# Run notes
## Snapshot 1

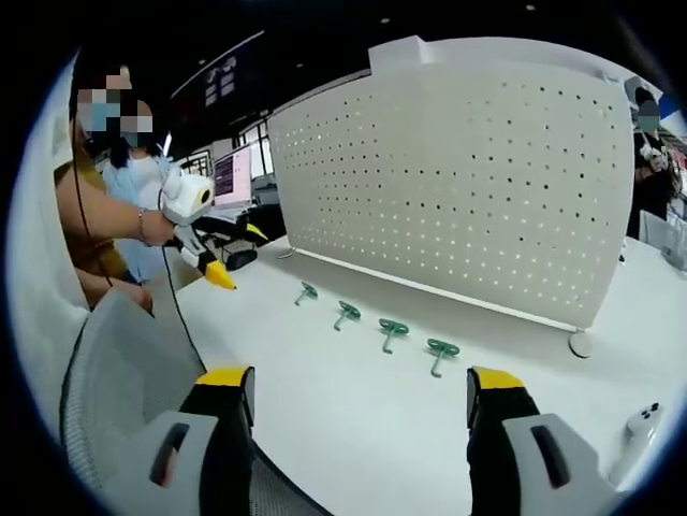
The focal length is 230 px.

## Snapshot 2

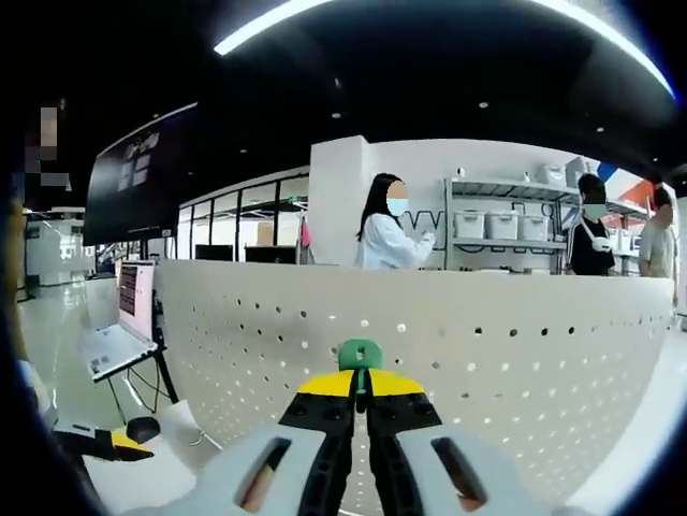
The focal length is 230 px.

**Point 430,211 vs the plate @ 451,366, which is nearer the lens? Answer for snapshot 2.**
The plate @ 451,366.

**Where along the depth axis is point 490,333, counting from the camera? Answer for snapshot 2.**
About 12.5 centimeters.

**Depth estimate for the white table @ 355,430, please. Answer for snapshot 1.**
About 18.8 centimeters.

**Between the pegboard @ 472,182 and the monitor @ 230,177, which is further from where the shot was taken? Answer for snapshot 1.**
The monitor.

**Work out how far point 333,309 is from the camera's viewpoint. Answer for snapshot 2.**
About 16.3 centimeters.

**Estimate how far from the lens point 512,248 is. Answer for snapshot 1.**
About 26.3 centimeters.

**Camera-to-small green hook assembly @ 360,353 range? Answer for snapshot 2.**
About 12.4 centimeters.

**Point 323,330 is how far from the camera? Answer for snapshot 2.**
About 16.7 centimeters.

